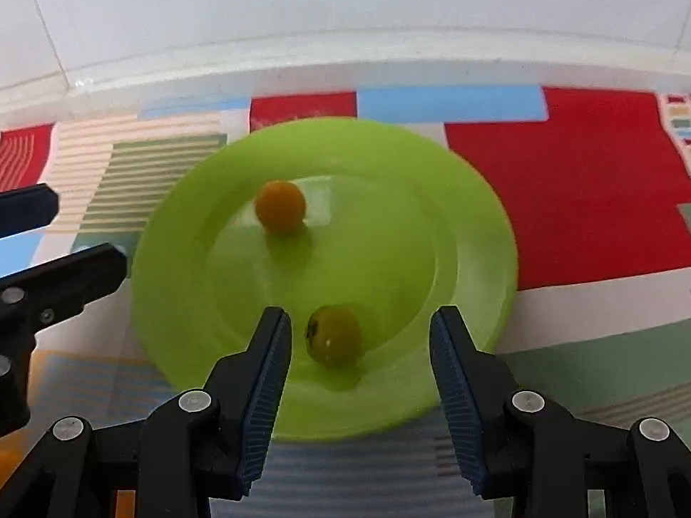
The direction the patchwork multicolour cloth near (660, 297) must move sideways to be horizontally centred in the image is left.
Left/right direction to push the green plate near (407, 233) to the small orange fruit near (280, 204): left.
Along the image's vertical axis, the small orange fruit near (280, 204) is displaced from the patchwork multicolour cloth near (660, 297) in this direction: up.
